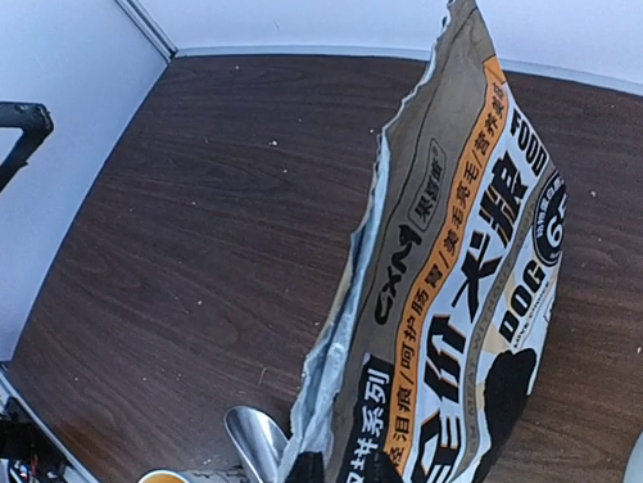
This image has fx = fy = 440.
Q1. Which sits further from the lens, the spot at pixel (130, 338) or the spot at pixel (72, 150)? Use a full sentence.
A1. Of the spot at pixel (72, 150) and the spot at pixel (130, 338), the one with the larger depth is the spot at pixel (72, 150).

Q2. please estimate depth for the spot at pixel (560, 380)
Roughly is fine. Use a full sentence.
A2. The camera is separated from the spot at pixel (560, 380) by 348 mm.

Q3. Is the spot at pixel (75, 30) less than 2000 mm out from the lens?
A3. Yes.

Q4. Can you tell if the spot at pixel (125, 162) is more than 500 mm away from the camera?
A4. Yes.

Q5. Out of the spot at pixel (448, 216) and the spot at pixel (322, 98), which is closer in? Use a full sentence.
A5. Comparing the spot at pixel (448, 216) with the spot at pixel (322, 98), the nearer to the camera is the spot at pixel (448, 216).

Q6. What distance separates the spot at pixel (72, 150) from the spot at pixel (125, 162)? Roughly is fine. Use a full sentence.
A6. Between the spot at pixel (72, 150) and the spot at pixel (125, 162), the distance is 133 mm.

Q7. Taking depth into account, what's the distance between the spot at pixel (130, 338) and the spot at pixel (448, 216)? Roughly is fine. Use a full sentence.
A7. The distance from the spot at pixel (130, 338) to the spot at pixel (448, 216) is 499 mm.

